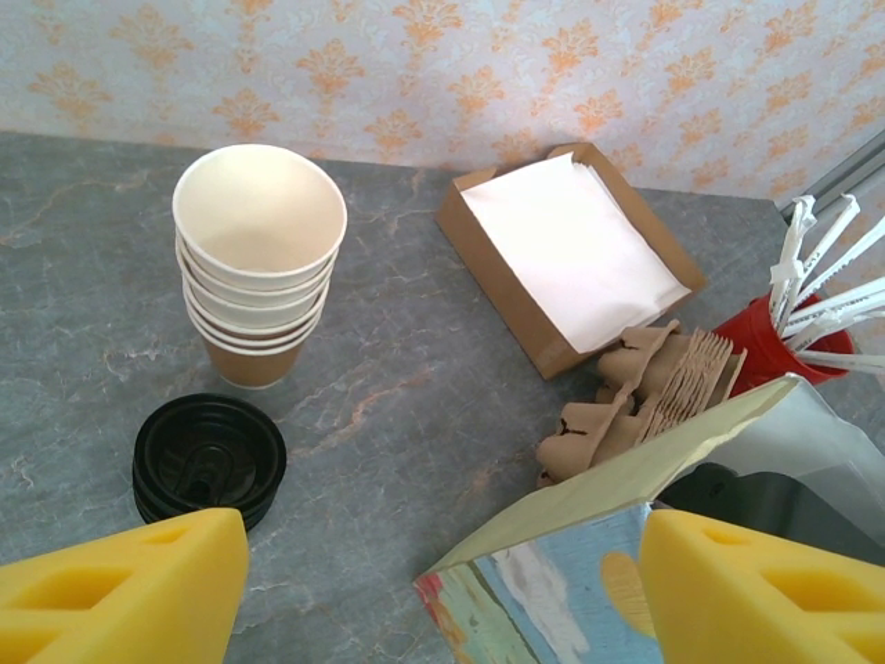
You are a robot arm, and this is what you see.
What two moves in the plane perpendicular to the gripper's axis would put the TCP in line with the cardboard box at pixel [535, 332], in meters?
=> Right by 0.084 meters, down by 0.143 meters
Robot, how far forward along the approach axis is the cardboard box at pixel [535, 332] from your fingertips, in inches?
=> Roughly 14.9 inches
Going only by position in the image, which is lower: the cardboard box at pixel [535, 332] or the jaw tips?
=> The jaw tips
